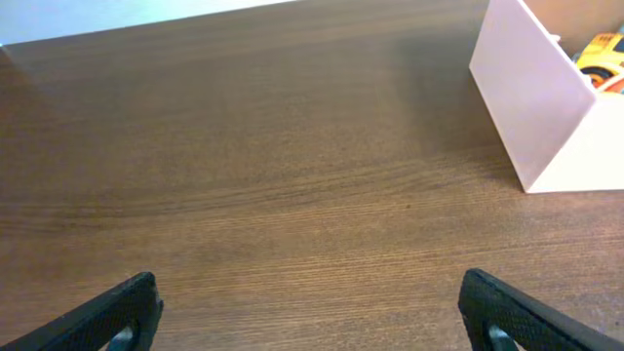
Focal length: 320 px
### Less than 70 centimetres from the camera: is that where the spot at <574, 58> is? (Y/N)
Y

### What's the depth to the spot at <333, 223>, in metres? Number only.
0.277

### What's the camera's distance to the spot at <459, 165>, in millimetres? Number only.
299

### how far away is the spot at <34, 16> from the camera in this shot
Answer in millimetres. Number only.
553

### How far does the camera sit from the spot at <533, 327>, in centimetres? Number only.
6.6

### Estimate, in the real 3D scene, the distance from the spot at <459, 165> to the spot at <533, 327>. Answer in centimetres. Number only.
25.4

